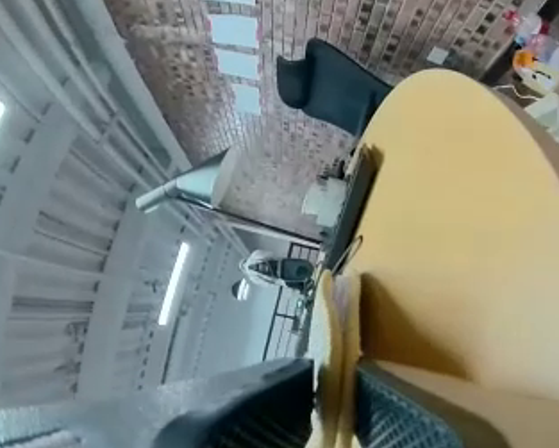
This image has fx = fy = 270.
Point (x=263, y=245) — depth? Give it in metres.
The depth is 5.3 metres.
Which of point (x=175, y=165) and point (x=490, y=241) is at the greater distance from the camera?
Point (x=175, y=165) is deeper.
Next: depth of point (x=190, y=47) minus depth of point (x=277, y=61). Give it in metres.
By about 0.5 metres.
